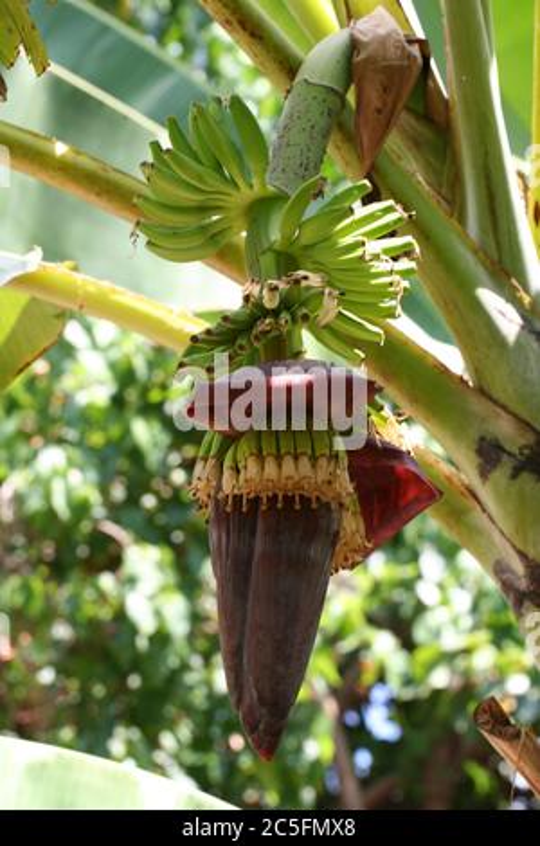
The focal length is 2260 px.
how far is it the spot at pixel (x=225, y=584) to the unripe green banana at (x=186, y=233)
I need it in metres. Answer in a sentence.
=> Measured point to point, the spot at pixel (x=225, y=584) and the unripe green banana at (x=186, y=233) are 0.37 meters apart.
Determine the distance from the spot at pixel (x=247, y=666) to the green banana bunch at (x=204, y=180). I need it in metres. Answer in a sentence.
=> As the crow flies, the spot at pixel (x=247, y=666) to the green banana bunch at (x=204, y=180) is 0.45 meters.
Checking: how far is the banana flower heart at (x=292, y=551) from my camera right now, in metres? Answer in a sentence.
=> The z-distance from the camera to the banana flower heart at (x=292, y=551) is 1.70 meters.
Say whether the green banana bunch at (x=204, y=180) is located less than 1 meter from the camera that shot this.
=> No
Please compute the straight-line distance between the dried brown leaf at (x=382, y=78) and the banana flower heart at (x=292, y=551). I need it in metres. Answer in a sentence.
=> The segment joining the dried brown leaf at (x=382, y=78) and the banana flower heart at (x=292, y=551) has a length of 0.46 meters.
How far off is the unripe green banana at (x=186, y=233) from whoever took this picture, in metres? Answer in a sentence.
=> The unripe green banana at (x=186, y=233) lies at roughly 1.96 meters from the camera.
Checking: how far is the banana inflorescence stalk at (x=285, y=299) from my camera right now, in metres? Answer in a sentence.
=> The estimated depth of the banana inflorescence stalk at (x=285, y=299) from the camera is 1.77 meters.
